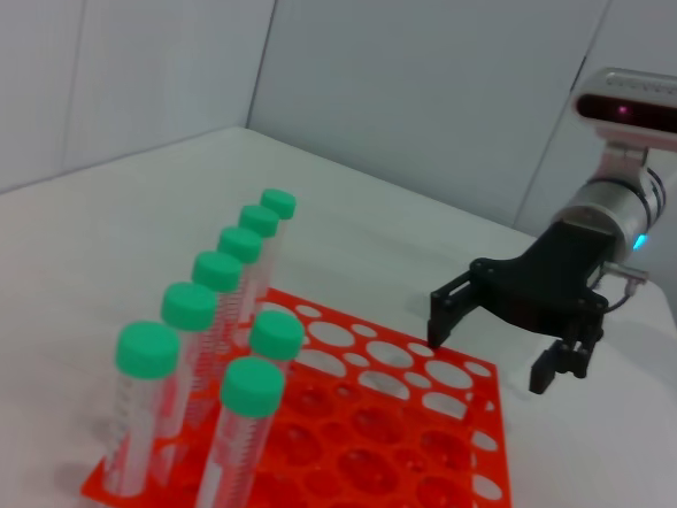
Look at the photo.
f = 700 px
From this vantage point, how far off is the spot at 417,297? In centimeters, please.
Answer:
Around 62.8 cm.
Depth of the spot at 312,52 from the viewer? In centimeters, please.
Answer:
Around 90.1 cm.
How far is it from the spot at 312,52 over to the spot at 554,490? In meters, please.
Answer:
Around 0.638 m.
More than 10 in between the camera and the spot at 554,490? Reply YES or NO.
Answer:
YES.
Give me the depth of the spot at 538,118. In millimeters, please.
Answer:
Around 856 mm.
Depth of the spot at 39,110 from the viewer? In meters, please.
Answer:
Around 0.555 m.
